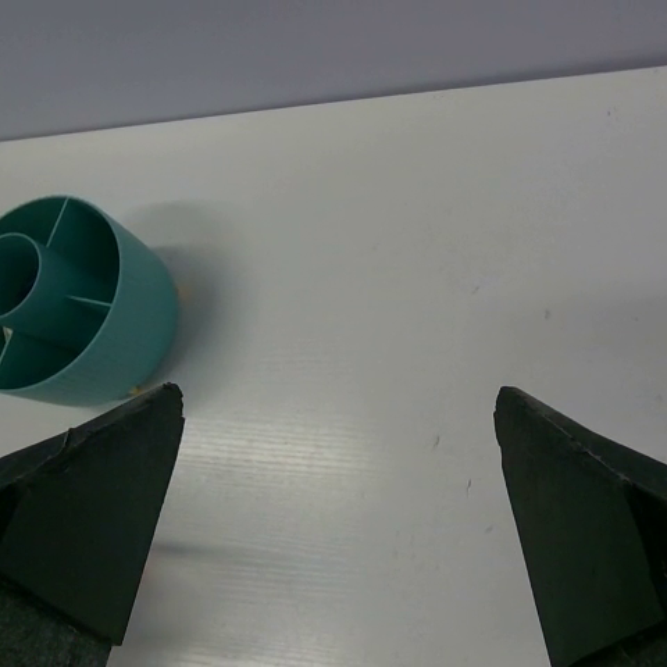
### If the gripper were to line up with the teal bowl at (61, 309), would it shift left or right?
That's left.

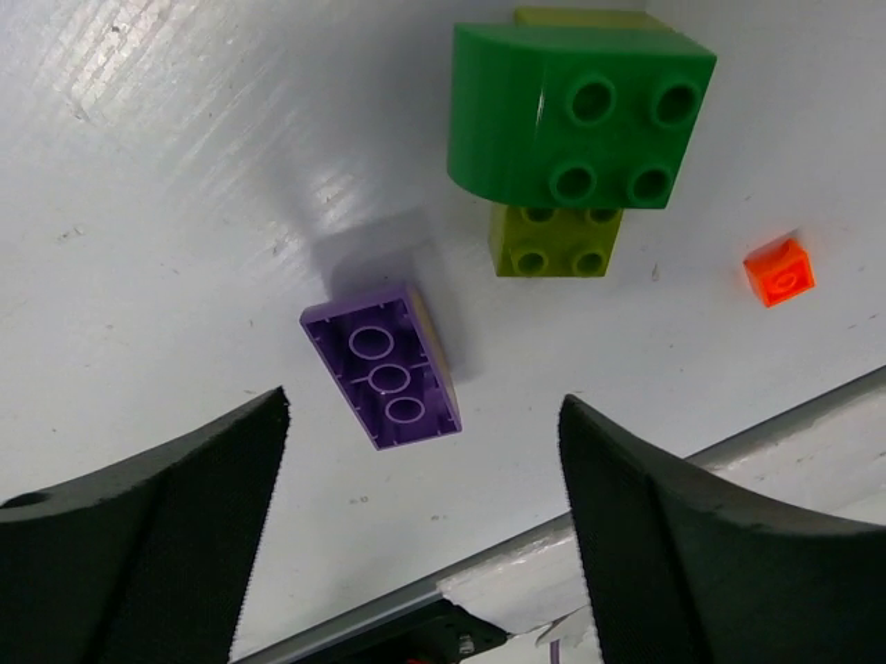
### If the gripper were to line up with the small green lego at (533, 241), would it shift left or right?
That's right.

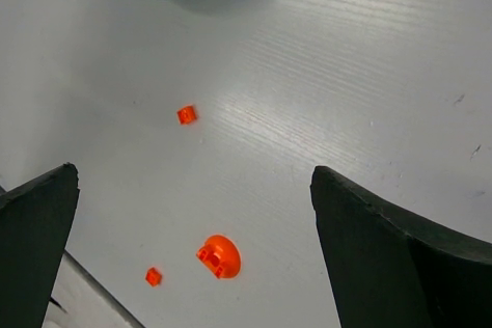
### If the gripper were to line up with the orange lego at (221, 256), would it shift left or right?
That's right.

